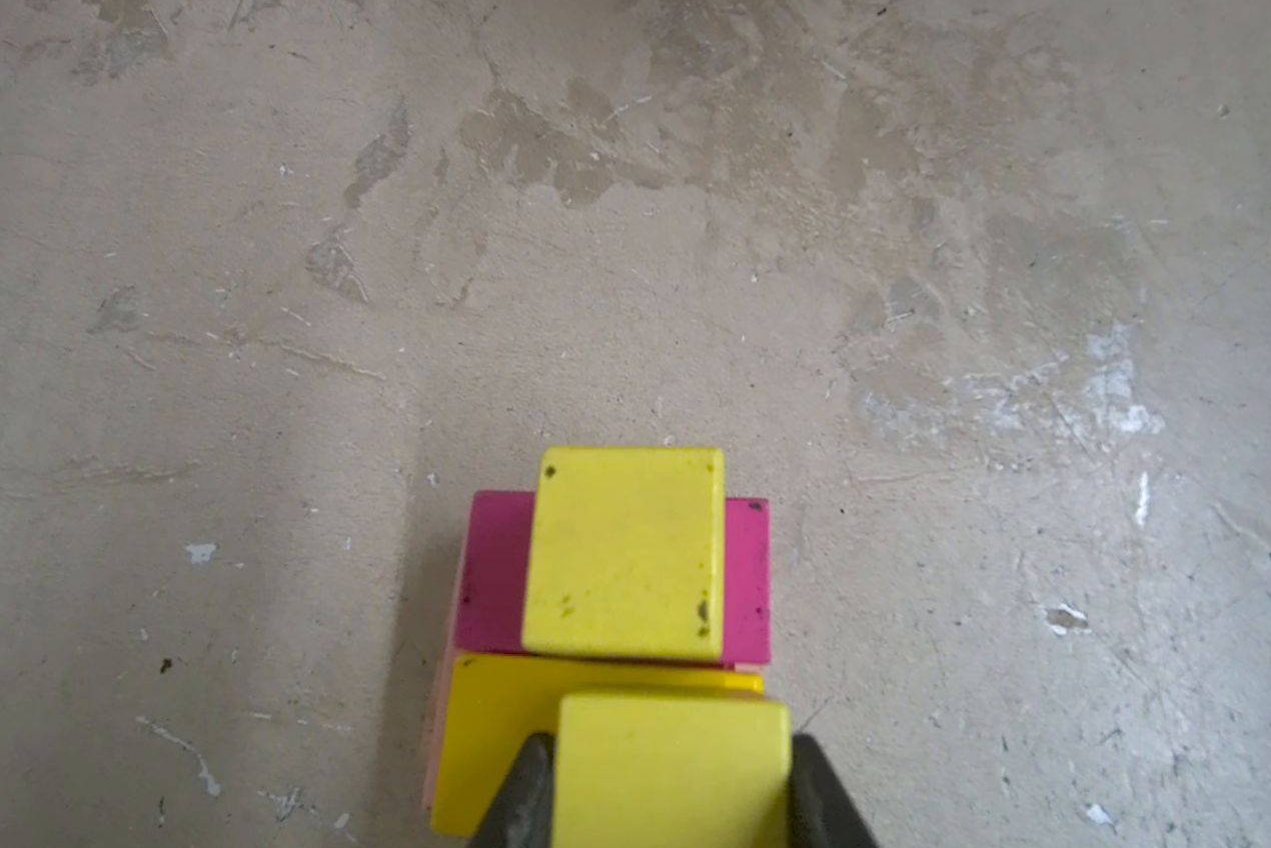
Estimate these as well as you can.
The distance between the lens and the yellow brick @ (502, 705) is 12 cm.
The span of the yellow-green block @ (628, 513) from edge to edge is 3 cm.
